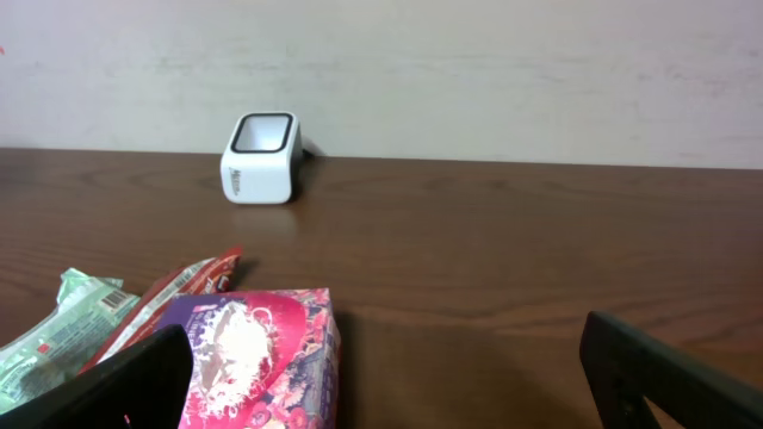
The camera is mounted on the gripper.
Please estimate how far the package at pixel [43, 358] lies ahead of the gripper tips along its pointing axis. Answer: 11.8 centimeters.
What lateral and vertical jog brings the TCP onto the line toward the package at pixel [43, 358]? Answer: Left: 22.3 centimeters, down: 12.2 centimeters.
